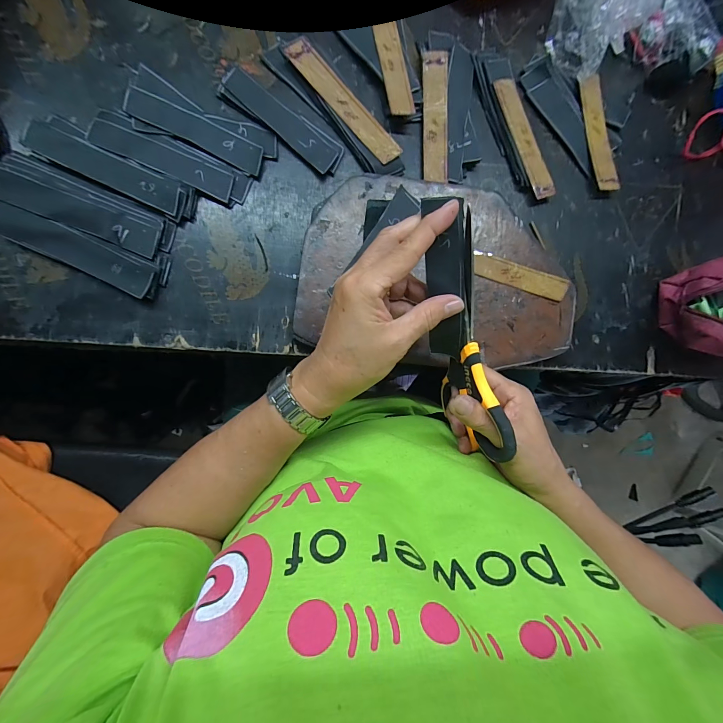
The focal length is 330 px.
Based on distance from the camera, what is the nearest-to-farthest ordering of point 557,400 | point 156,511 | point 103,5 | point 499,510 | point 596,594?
1. point 596,594
2. point 499,510
3. point 156,511
4. point 103,5
5. point 557,400

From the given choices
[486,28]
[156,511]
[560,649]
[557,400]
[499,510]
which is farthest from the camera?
[557,400]

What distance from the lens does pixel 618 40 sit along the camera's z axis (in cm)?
35.8

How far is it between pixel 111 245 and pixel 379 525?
0.311 meters

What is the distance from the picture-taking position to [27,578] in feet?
1.312

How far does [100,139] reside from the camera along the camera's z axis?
0.927 feet

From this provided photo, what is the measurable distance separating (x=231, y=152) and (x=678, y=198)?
18.80 inches

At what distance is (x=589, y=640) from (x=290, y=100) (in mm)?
445

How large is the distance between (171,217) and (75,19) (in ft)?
0.628

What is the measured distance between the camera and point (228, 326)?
306 mm

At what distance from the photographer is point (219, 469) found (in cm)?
25.8

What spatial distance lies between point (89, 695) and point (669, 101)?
2.206ft

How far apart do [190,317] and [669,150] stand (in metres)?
0.544

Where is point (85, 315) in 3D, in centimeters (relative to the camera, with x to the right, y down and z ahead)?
(-24.4, -4.1, 28.9)

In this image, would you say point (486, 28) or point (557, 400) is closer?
point (486, 28)

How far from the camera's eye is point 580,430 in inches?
32.81

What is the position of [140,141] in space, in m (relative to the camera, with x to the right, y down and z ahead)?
(-0.194, -0.193, 0.287)

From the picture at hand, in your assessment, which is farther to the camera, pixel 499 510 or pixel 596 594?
pixel 499 510

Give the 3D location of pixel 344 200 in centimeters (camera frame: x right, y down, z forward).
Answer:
(-1.6, -14.8, 30.0)

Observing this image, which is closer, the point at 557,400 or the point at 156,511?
the point at 156,511

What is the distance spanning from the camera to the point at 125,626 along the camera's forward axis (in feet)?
0.553

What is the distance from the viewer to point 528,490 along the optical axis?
26.8cm

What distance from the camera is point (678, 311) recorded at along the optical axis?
0.338 metres
